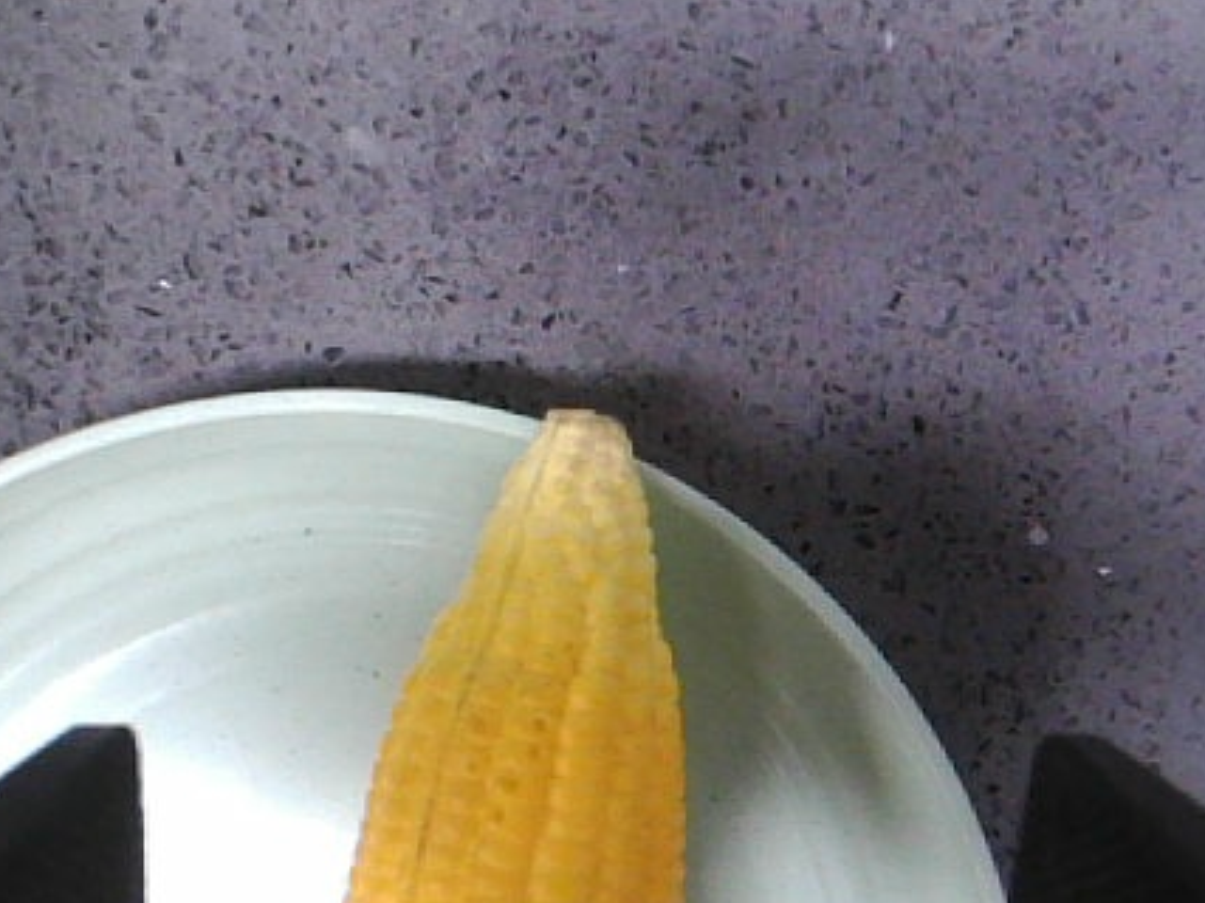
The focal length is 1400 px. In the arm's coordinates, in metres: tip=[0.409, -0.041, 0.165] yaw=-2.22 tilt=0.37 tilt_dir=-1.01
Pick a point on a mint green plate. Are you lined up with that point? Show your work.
Mint green plate: pixel (215, 577)
Where the gripper would land: (546, 741)
Offset right in the image ~ -0.042 m
Offset up in the image ~ 0.014 m
Image right, in the arm's axes = (cos(yaw), sin(yaw)) = (cos(-2.22), sin(-2.22)) = (-0.605, -0.797)
Image up, in the arm's axes = (-sin(yaw), cos(yaw)) = (0.797, -0.605)
Move = offset right * image right + offset up * image up = -0.042 * (-0.605, -0.797) + 0.014 * (0.797, -0.605) = (0.037, 0.025) m
New position = tip + move = (0.409, -0.041) + (0.037, 0.025) = (0.446, -0.016) m
Distance to move = sqrt(0.037**2 + 0.025**2) = 0.045 m
Lined up (within 0.02 m)? 0.045 >= 0.02, so no
